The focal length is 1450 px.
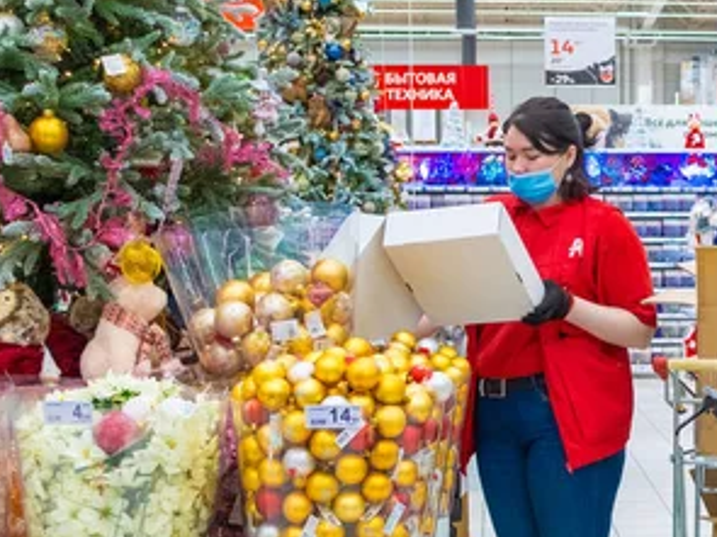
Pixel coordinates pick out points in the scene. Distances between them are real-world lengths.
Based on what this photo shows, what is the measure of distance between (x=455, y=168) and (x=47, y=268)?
10093 millimetres

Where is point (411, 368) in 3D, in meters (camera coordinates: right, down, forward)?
(0.10, 0.18, 2.58)

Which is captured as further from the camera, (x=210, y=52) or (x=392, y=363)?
(x=210, y=52)

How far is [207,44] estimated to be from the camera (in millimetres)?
3332

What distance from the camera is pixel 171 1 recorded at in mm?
3228

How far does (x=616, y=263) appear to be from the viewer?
3440 millimetres

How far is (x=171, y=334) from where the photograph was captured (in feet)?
10.5

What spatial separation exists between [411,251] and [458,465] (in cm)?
70

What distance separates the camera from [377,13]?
89.8 feet

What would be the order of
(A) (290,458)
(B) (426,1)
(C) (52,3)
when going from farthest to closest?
(B) (426,1) > (C) (52,3) > (A) (290,458)

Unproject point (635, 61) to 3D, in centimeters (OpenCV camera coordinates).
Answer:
(579, -432, 3002)

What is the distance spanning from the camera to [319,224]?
10.1 feet

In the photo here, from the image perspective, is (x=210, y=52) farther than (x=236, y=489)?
Yes

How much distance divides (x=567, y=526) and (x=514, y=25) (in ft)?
86.0

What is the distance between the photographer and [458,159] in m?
13.1

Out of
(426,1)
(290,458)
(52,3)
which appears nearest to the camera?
(290,458)

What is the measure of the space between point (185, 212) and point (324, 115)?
4.30 metres

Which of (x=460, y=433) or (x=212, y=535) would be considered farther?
(x=460, y=433)

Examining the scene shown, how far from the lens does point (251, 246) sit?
305 centimetres

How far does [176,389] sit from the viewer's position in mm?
2527

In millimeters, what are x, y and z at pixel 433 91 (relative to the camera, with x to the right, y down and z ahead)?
(764, -1797, 14637)

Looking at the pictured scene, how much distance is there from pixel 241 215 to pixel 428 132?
56.2 feet

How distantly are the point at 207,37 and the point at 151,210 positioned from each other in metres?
0.53
